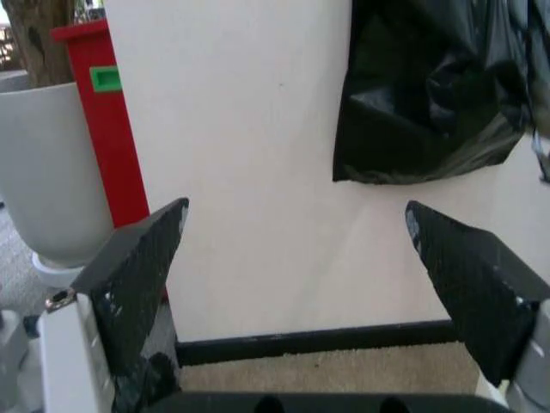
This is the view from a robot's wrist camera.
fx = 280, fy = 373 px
depth of the surface at <265, 363> (centimeters): 68.5
depth of the surface at <510, 305> (centimeters): 7.1
depth of the surface at <135, 346> (centimeters): 8.7
depth of the surface at <467, 120> (centimeters): 44.1
depth of the surface at <285, 282> (centimeters): 63.1
